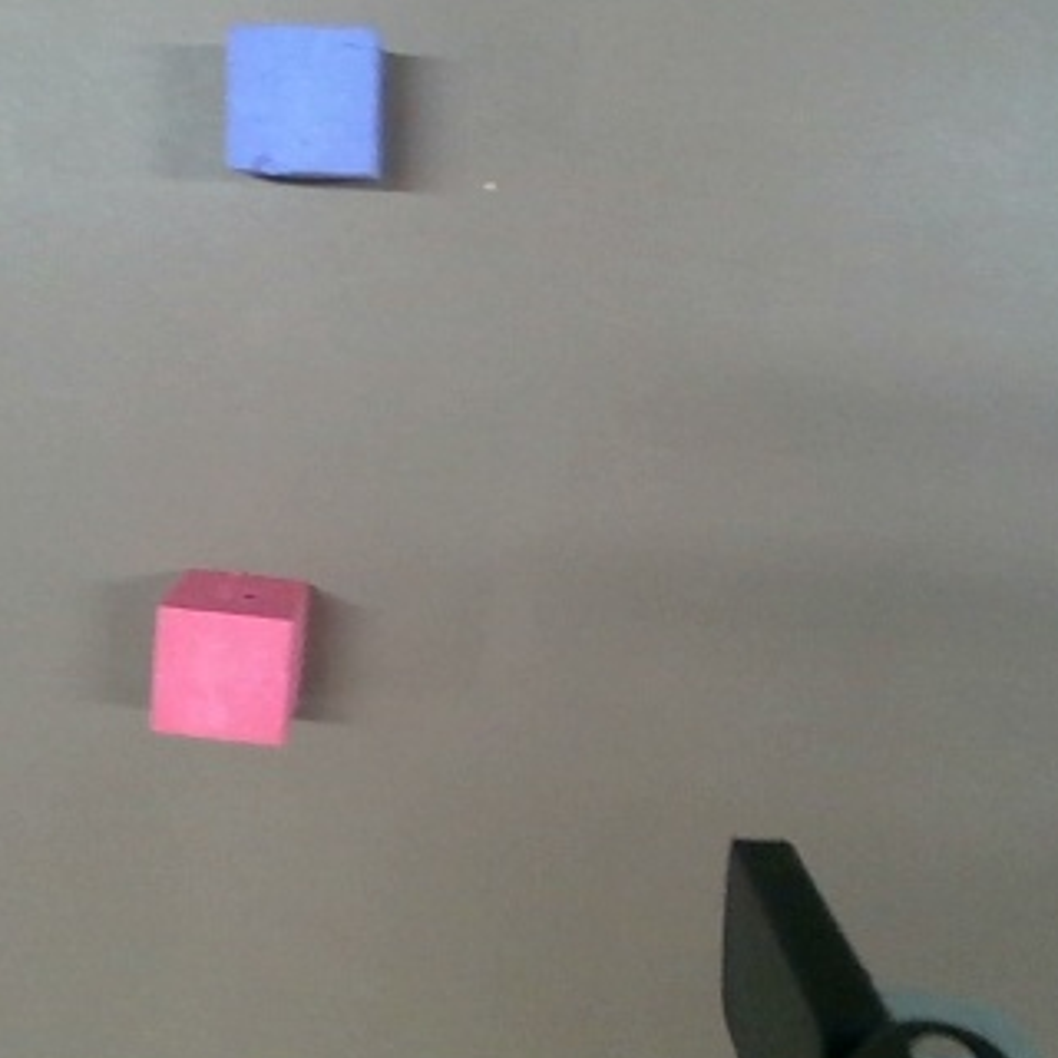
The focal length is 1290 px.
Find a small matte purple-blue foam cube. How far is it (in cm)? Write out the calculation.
Pixel: (305, 84)
Edge pixels: (229, 104), (381, 104)
Size in pixels = 381 - 229 = 152 px
Real size: about 6.2 cm
Depth = focal length * real size / size in pixels = 1290 * 6.2 / 152 = 52.6 cm
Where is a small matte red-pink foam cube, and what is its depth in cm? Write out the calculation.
Pixel: (233, 629)
Edge pixels: (219, 739), (237, 572)
Size in pixels = sqrt((237 - 219)^2 + (739 - 572)^2) = 168 px
Real size: about 7.7 cm
Depth = focal length * real size / size in pixels = 1290 * 7.7 / 168 = 59.1 cm
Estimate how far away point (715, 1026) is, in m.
0.65
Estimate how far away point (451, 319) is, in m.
0.60
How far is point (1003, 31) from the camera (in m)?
0.57
